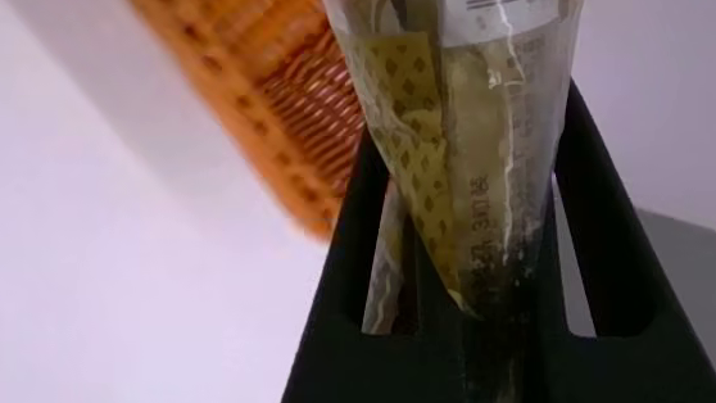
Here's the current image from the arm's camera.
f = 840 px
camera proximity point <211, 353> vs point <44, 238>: point <44, 238>
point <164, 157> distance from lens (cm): 34.8
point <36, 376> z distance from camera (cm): 33.4
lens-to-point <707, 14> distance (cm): 38.3
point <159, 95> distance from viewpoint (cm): 33.9
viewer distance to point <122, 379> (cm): 36.1
